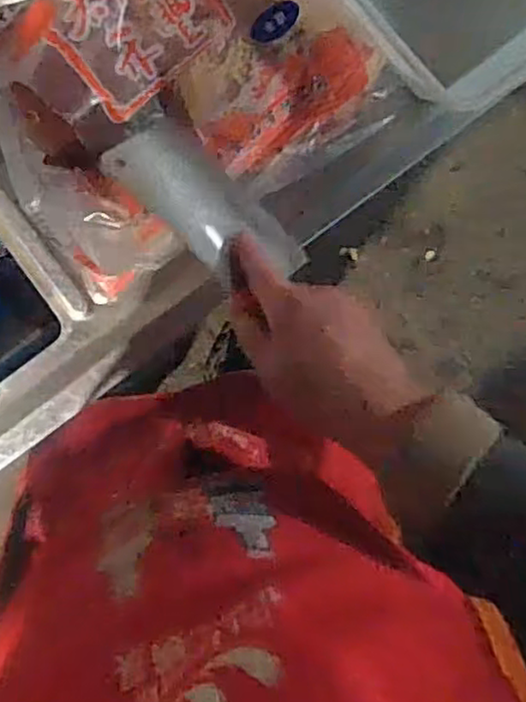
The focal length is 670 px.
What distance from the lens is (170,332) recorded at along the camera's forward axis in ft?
2.167

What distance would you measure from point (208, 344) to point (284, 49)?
0.288m

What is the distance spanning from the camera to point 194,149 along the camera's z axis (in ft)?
1.892

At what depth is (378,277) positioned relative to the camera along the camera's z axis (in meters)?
1.541

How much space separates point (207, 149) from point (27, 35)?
18.5 cm

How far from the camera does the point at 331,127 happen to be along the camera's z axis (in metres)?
0.607

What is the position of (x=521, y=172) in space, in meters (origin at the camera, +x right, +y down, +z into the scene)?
(0.632, -0.451, 1.714)

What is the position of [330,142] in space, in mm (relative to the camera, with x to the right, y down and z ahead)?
(62, -195, 614)

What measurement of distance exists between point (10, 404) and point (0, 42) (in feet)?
1.137

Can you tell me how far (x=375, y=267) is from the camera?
154.0 cm

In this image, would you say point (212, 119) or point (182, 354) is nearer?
point (212, 119)

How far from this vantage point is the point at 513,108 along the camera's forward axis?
1.642m

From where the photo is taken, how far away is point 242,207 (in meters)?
0.583

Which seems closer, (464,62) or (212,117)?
(212,117)

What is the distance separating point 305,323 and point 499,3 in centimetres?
43.2

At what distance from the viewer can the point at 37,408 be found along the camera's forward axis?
654mm

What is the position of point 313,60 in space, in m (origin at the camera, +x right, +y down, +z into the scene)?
(0.046, -0.262, 0.580)

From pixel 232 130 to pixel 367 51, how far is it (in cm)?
15.1

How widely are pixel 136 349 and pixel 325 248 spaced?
36.75 inches

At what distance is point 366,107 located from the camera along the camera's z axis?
0.627 m
